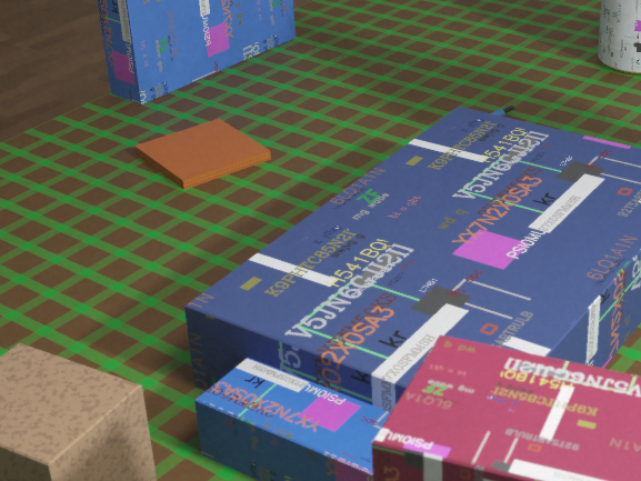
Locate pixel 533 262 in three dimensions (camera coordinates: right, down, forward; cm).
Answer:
(11.7, 1.2, 68.4)

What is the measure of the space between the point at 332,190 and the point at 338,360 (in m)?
0.285

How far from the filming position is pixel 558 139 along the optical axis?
2.666 ft

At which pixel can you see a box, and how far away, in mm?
[461, 259], 691 mm

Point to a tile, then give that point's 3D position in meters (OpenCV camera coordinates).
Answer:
(202, 153), at (-0.087, -0.064, 0.929)

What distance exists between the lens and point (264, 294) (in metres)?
0.671

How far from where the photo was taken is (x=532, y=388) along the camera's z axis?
1.382 ft

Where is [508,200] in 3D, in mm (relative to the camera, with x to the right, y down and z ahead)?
(112, -24, 746)

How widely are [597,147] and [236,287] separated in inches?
10.54

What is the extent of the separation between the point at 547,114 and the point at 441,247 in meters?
0.308

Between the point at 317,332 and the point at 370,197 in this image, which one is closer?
the point at 317,332

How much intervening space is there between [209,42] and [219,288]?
0.432 meters

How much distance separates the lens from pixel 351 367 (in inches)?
24.06

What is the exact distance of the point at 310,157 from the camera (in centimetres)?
93.2

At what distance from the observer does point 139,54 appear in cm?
101.0

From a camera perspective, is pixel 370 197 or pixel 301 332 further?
pixel 370 197

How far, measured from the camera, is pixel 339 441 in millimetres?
590

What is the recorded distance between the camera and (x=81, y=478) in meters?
0.568

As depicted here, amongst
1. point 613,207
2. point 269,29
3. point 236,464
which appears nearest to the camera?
point 236,464
